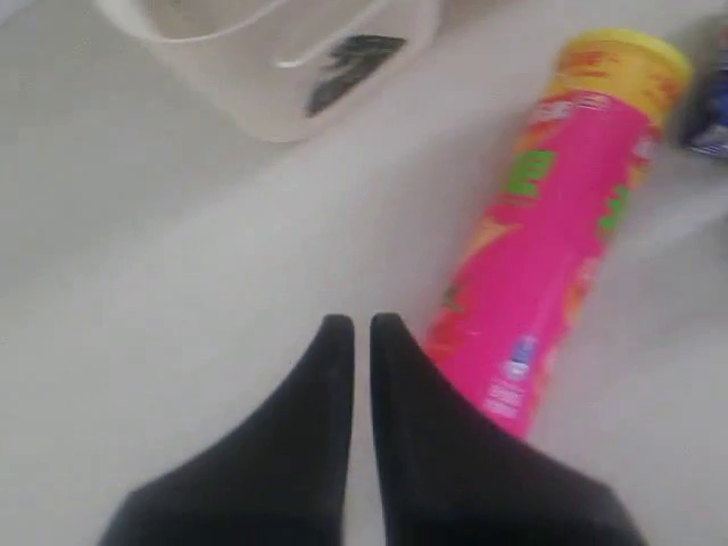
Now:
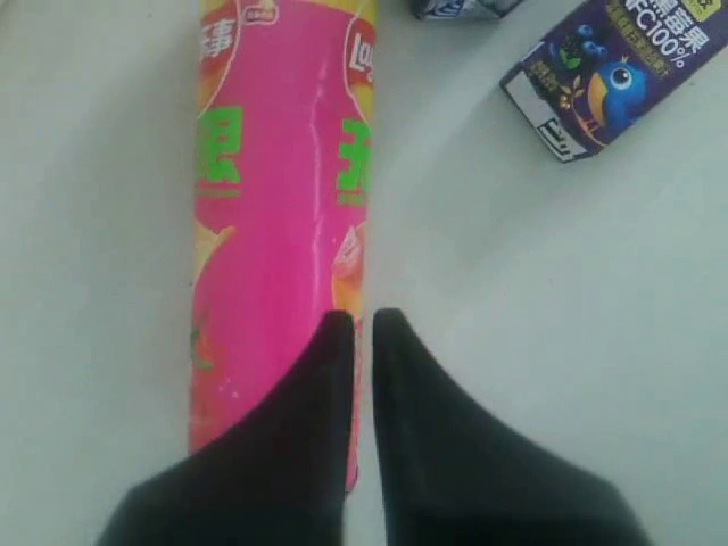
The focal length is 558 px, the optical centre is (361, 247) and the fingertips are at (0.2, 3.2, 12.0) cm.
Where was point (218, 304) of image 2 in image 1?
[483, 273]
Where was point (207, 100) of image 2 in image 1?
[528, 146]
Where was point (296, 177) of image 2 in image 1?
[574, 207]
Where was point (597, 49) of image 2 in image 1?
out of view
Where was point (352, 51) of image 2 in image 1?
[636, 144]
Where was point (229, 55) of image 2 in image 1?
[559, 122]
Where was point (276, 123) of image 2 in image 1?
[574, 170]
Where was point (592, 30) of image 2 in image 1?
out of view
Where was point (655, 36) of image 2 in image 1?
out of view
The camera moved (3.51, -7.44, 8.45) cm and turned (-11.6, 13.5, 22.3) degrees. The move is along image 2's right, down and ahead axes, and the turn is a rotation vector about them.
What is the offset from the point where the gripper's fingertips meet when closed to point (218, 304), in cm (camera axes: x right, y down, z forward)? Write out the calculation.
Same point in image 1: (483, 273)
Lens distortion: small
Corrected for the turn = (483, 273) rotated by (11.6, -13.5, -22.3) degrees = (332, 139)
Parallax in y = 139 - 304 = -165 px
Pixels from centre = 139 - 247 = -108 px
Depth = (focal length × move down - pixels from centre × move ahead) / parallax = (558 × (-7.44) - (-108) × 8.45) / (-165) = (-4151.52 - (-912.6)) / (-165) = -3238.92 / (-165) = 19.6 cm
Right of the camera = (x - centre x) × depth / focal length = (218 - 361) × 19.6 / 558 = -5.0 cm
Down from the camera = (y - centre y) × depth / focal length = (304 - 247) × 19.6 / 558 = 2.0 cm
Offset = (right, down, depth) - fingertips = (-5.0, 2.0, 19.6) - (0.2, 3.2, 12.0) = (-5.2, -1.2, 7.6) cm
Between the fingers? no
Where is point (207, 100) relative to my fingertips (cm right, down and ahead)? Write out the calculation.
Same point in image 1: (528, 146)
Lens distortion: small
Corrected for the turn = (528, 146) rotated by (11.6, -13.5, -22.3) degrees = (327, -3)
Parallax in x = 327 - 207 = 120 px
Pixels from centre = 327 - 361 = -34 px
Depth = (focal length × move right - pixels from centre × move ahead) / parallax = (558 × 3.51 - (-34) × 8.45) / 120 = (1958.58 - (-287.3)) / 120 = 2245.88 / 120 = 18.7 cm
Right of the camera = (x - centre x) × depth / focal length = (207 - 361) × 18.7 / 558 = -5.2 cm
Down from the camera = (y - centre y) × depth / focal length = (100 - 247) × 18.7 / 558 = -4.9 cm
Offset = (right, down, depth) - fingertips = (-5.2, -4.9, 18.7) - (0.2, 3.2, 12.0) = (-5.4, -8.1, 6.7) cm
Between the fingers? no
